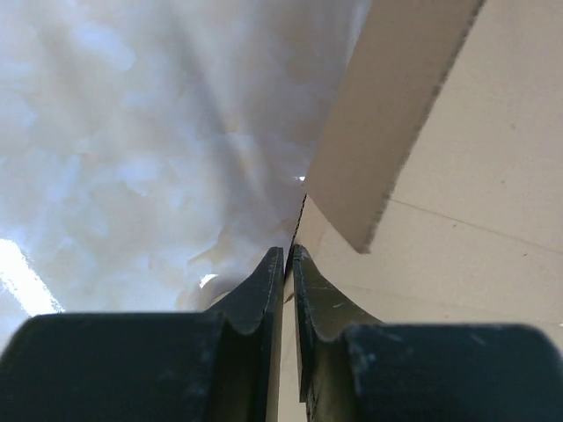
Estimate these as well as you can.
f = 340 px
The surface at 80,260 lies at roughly 162 mm from the camera.
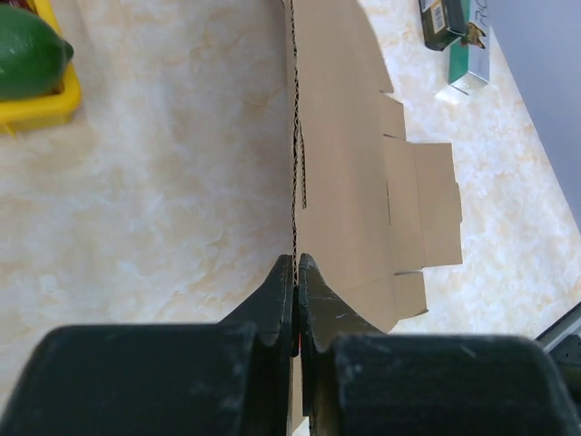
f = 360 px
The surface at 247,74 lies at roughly 441 mm from the camera.
